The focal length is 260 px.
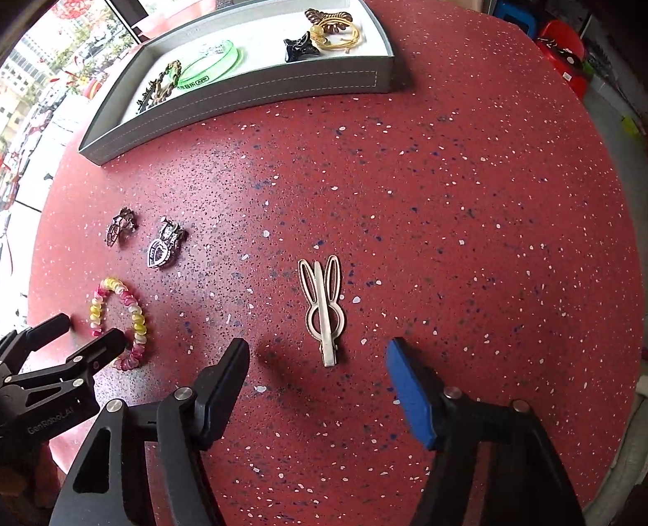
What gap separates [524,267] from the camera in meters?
0.12

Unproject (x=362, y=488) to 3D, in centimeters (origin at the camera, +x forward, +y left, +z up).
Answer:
(10.4, -2.4, -13.1)

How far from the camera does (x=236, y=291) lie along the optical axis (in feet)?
0.44

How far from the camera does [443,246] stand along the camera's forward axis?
0.427 ft

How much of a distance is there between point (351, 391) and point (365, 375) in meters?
0.01

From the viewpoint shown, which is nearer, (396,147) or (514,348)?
(514,348)

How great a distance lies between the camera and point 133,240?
0.493 feet

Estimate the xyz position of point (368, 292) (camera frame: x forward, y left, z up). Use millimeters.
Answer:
(129, -23, -15)

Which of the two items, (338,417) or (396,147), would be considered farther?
(396,147)

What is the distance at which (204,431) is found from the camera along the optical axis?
58 millimetres

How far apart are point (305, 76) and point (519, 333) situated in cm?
21.2

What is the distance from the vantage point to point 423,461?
0.10 meters

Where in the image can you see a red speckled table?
(448, 194)

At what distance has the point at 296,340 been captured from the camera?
4.99 inches

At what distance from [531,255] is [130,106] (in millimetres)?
403

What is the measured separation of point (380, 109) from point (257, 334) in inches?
6.57

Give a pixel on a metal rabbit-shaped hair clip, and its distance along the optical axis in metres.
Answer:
(322, 306), 0.127 metres

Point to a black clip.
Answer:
(300, 47)

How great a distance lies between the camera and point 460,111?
0.15 meters
